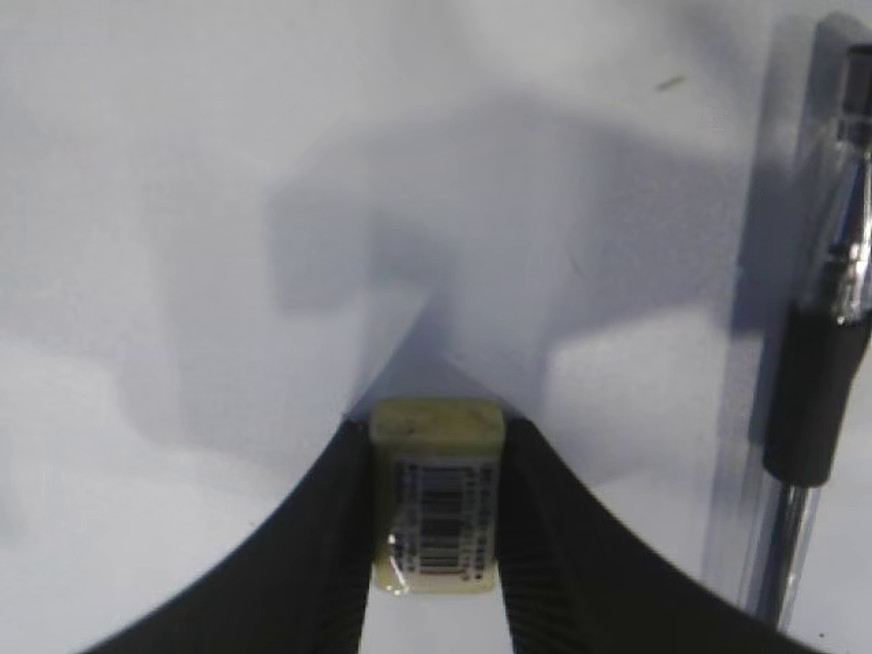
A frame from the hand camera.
[request] I'm curious how wide the eraser at pixel (x=436, y=493) is. Answer in centimeters. Tell me briefly.
[reply] Around 2.0 cm, I'd say.
[request] What depth does the camera see the eraser at pixel (x=436, y=493) at, in centimeters? Tell me briefly.
[reply] I'd say 10.9 cm.
[request] The eraser at pixel (x=436, y=493) — real length, in centimeters? Tell me briefly.
[reply] Estimated 3.4 cm.
